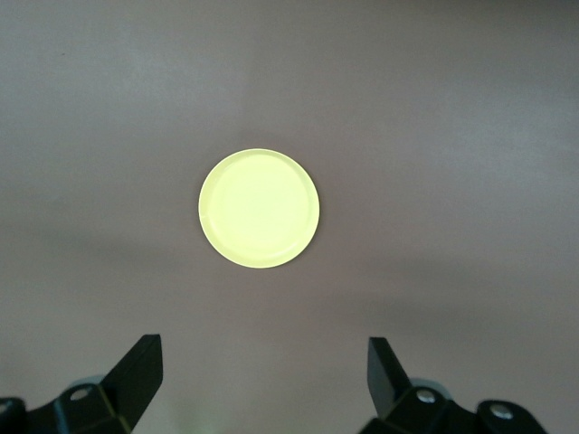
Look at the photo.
How far does the camera sit from the spot at (x=56, y=419)? No need to be exact.
Answer:
It's roughly 0.10 m from the lens.
Who is nearer to the camera, the spot at (x=33, y=350) or the spot at (x=241, y=98)?
Answer:
The spot at (x=241, y=98) is nearer the lens.
Please give distance of the spot at (x=50, y=216) from the spot at (x=342, y=73). No need to be exact.
Answer:
Close to 0.52 m.
So how far away from us is the spot at (x=342, y=73) in this picture? No need to be exact.
Answer:
That's 0.52 m.
What's the z-distance of the spot at (x=50, y=216) from the camera? No need to be exact.
Answer:
0.57 m, roughly.
Compute the depth of the spot at (x=510, y=135) in camera coordinates. No need to be exact.
Answer:
Approximately 0.53 m.
Tell me how far into the scene the spot at (x=93, y=171) sits, measured from the camera. No need to be exact.
Answer:
I'd say 0.55 m.
